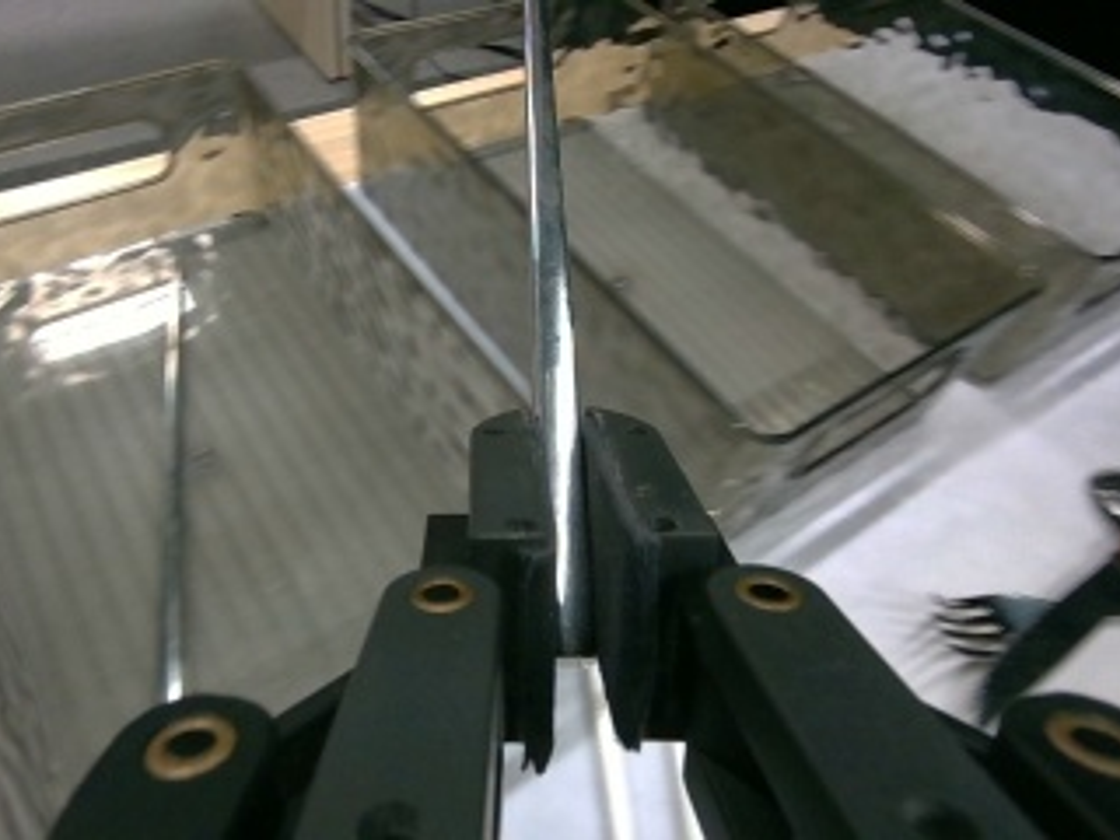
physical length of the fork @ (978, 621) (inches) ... 1.3
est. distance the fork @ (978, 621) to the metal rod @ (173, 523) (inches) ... 11.2
